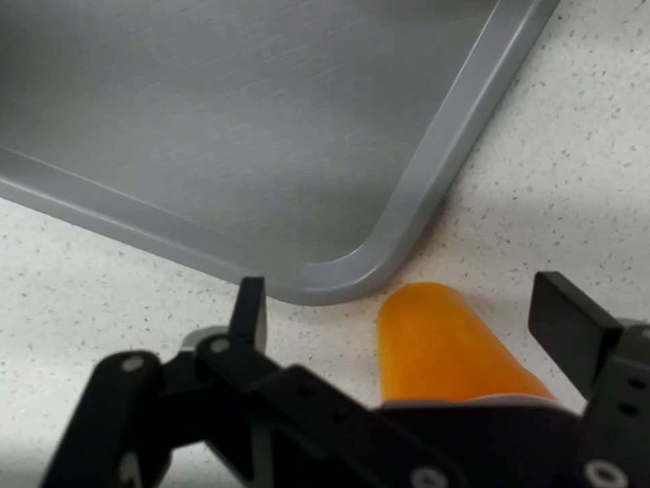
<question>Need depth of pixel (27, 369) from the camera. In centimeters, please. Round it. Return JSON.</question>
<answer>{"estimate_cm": 32}</answer>
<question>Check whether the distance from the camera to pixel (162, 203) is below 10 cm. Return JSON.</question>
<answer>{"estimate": false}</answer>
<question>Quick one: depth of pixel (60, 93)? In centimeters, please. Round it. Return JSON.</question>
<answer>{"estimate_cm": 24}</answer>
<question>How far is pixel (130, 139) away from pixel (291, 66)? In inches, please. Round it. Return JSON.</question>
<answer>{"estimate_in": 4}</answer>
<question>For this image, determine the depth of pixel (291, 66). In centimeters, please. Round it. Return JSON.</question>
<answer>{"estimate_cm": 24}</answer>
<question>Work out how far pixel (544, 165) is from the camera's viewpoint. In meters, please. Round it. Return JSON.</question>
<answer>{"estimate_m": 0.28}</answer>
